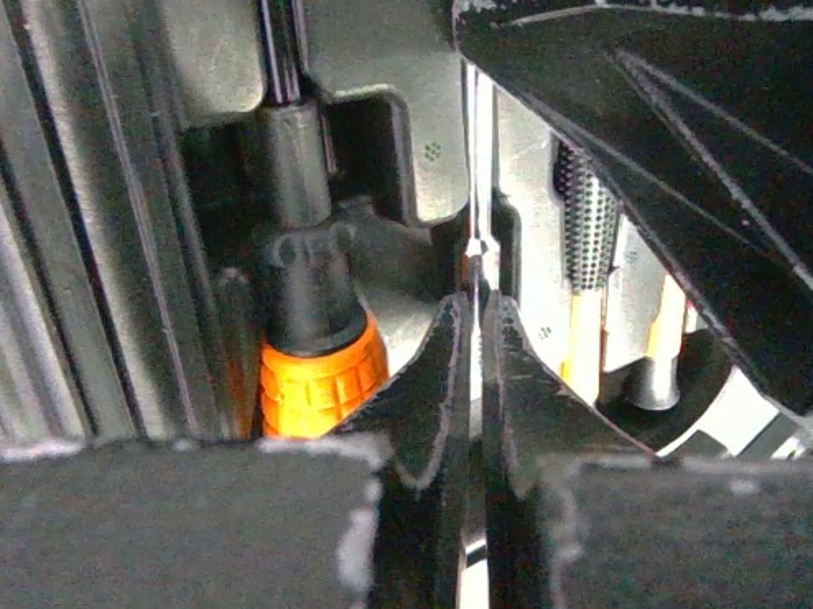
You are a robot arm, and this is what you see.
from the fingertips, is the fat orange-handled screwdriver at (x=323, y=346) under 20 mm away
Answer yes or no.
no
